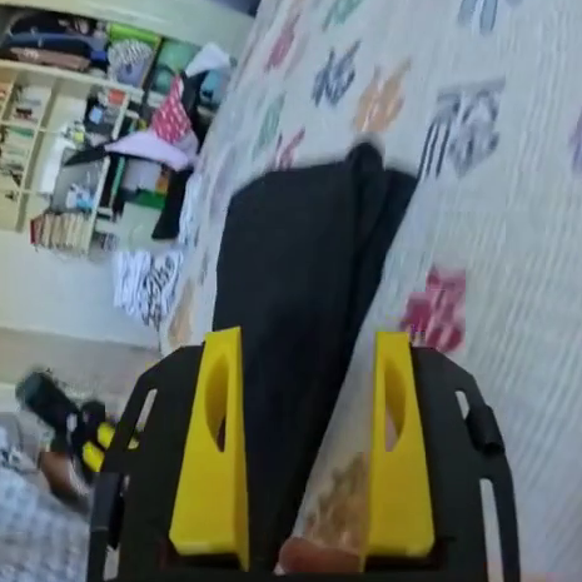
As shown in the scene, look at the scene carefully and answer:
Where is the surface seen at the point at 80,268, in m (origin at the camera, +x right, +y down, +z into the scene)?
(-1.620, -0.214, 2.464)

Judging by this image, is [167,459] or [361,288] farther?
[361,288]

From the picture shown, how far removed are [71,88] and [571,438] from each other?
9.511ft

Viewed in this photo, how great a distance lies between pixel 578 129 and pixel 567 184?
0.03 meters

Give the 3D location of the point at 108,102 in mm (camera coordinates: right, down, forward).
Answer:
(-1205, -1283, 2017)

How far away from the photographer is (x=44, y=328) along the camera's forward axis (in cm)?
245.2

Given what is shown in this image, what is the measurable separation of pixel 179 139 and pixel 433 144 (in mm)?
1307

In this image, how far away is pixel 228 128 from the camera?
72.5 cm

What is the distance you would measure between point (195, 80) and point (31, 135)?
1786 millimetres

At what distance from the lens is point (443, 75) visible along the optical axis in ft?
0.64

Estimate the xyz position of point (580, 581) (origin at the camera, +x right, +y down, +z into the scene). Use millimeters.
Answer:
(107, 102, 71)

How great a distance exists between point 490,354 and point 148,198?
2543mm

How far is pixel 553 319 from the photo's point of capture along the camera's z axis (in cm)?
11.6

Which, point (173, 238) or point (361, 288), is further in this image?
point (173, 238)

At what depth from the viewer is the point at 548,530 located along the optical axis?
9.1cm

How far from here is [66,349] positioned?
236.6cm

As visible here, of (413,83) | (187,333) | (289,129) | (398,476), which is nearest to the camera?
(398,476)

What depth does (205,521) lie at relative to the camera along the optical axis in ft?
0.19

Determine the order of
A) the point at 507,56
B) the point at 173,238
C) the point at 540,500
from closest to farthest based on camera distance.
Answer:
the point at 540,500
the point at 507,56
the point at 173,238

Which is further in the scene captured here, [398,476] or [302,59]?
[302,59]

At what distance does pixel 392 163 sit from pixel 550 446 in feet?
0.62

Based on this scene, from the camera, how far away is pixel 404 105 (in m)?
0.22

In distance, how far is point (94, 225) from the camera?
215.4cm
